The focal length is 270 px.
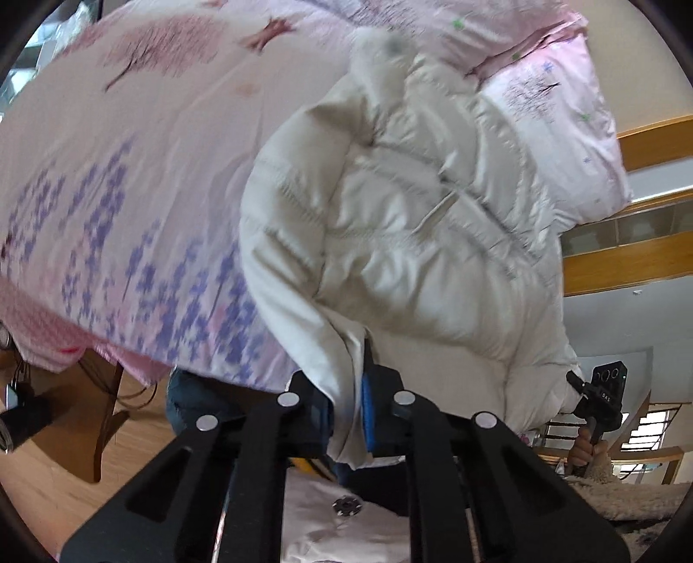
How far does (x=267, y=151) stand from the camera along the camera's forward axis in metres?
0.135

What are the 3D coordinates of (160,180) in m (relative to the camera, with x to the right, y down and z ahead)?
(-0.114, -0.064, 0.129)

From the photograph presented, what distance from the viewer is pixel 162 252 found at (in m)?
0.127

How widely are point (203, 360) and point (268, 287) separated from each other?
7.0 cm

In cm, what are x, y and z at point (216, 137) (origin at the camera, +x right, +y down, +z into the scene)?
(-8.9, -10.1, 15.1)

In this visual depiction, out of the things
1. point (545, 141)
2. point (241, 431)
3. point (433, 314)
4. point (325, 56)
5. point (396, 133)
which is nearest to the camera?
point (241, 431)

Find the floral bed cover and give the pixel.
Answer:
[108,182]

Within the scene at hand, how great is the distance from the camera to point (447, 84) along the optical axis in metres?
0.214

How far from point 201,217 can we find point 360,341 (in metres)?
0.120

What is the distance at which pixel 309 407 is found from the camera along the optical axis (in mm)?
79

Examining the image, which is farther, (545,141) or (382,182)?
(545,141)

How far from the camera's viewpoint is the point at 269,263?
114mm

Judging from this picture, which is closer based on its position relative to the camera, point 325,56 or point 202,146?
point 202,146

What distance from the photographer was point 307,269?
0.126 m

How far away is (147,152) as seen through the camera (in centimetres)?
12.3

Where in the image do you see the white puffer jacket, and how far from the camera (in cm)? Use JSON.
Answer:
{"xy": [390, 208], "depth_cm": 15.5}

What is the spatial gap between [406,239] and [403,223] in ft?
0.035

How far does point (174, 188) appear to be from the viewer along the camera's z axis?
0.439 feet

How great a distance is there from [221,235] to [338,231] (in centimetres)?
7.2
